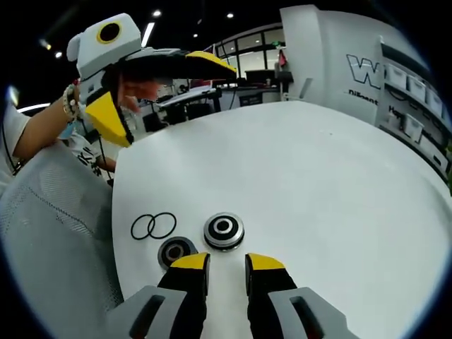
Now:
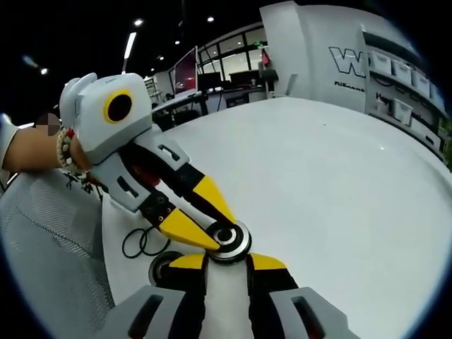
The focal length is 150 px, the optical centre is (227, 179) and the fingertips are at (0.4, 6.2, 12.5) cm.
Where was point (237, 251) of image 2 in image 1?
[232, 240]
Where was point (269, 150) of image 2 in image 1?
[274, 153]
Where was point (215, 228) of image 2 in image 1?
[215, 219]
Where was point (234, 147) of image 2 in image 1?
[241, 147]
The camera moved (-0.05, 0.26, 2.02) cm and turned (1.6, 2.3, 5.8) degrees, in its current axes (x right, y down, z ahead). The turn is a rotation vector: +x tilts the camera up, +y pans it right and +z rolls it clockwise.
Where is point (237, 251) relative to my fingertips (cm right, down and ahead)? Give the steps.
Match in image 1: (232, 240)
Lens distortion: small
With the camera's turn undone = (232, 240) rotated by (-1.6, -2.3, -5.8) degrees = (232, 244)
Parallax in y = 244 - 251 = -7 px, too small to triangulate
Estimated depth ≈ 11.3 cm
Right of the camera ≈ 0.8 cm
Down from the camera ≈ 6.0 cm
From the fingertips = (right, down, depth) - fingertips = (0.8, 6.0, 11.3) - (0.4, 6.2, 12.5) = (0.4, -0.2, -1.2) cm
Between the fingers? yes
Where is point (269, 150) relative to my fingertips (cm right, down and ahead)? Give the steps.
Match in image 1: (274, 153)
Lens distortion: small
With the camera's turn undone = (274, 153) rotated by (-1.6, -2.3, -5.8) degrees = (265, 153)
Parallax in x = 265 - 269 = -4 px, too small to triangulate
Estimated depth ≈ 27.8 cm
Right of the camera ≈ 8.1 cm
Down from the camera ≈ -5.8 cm
From the fingertips = (right, down, depth) - fingertips = (8.1, -5.8, 27.8) - (0.4, 6.2, 12.5) = (7.7, -12.0, 15.3) cm
Between the fingers? no
